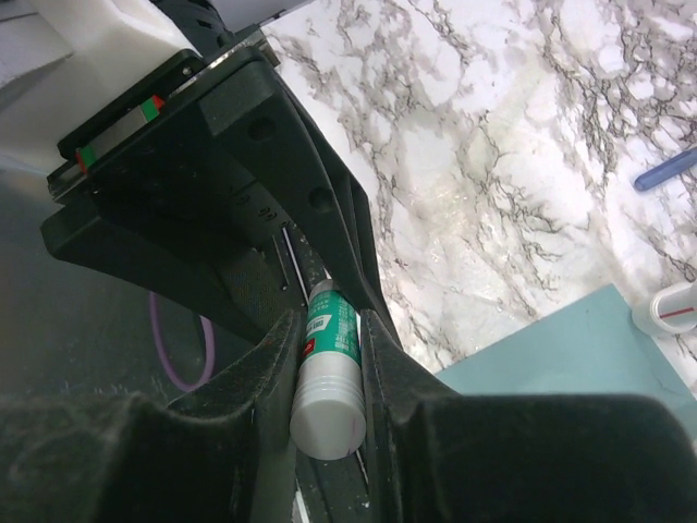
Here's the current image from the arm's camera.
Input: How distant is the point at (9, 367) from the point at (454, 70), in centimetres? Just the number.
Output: 63.6
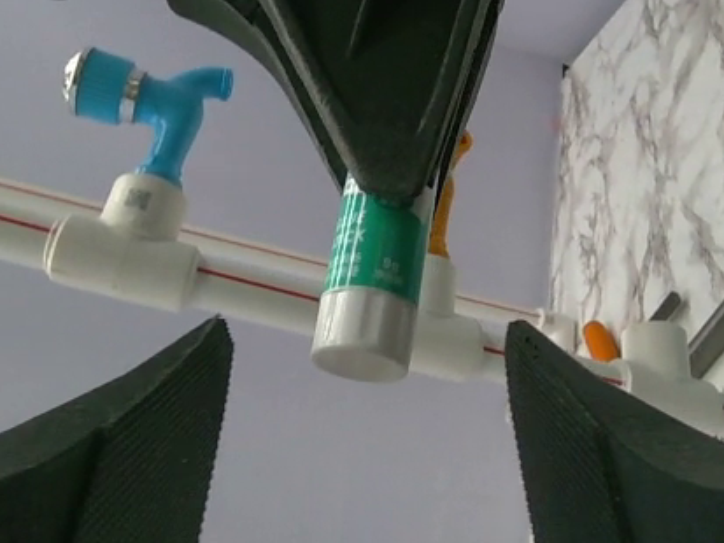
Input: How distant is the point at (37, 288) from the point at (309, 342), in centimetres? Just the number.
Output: 30.6
